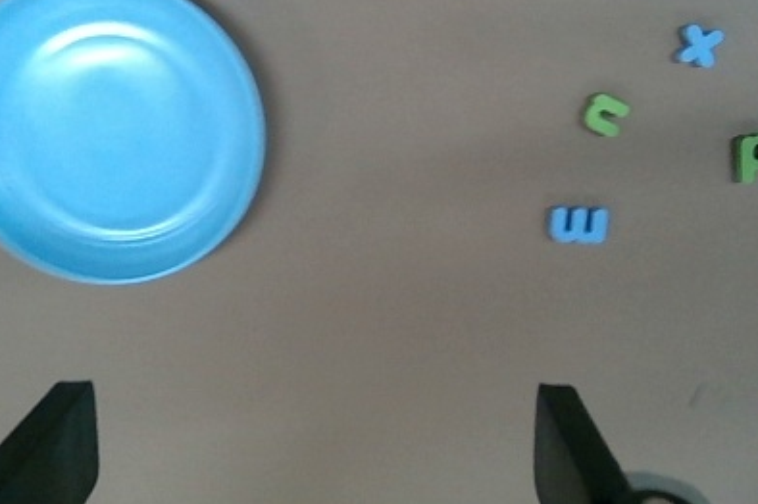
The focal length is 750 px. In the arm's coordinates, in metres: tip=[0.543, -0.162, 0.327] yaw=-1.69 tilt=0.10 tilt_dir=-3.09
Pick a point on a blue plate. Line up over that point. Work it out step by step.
Blue plate: pixel (101, 126)
Spot straight below the gripper: (338, 147)
Error right in the image ≈ -0.154 m
Error up in the image ≈ 0.018 m
Image right, in the arm's axes = (cos(yaw), sin(yaw)) = (cos(-1.69), sin(-1.69)) = (-0.119, -0.993)
Image up, in the arm's axes = (-sin(yaw), cos(yaw)) = (0.993, -0.119)
Move = error right × image right + error up × image up = -0.154 × (-0.119, -0.993) + 0.018 × (0.993, -0.119) = (0.036, 0.151) m
Target = tip + move = (0.543, -0.162) + (0.036, 0.151) = (0.579, -0.011) m
Length of the move = √(0.036² + 0.151²) = 0.155 m
Already lined up (within 0.02 m)? 0.155 ≥ 0.02, so no
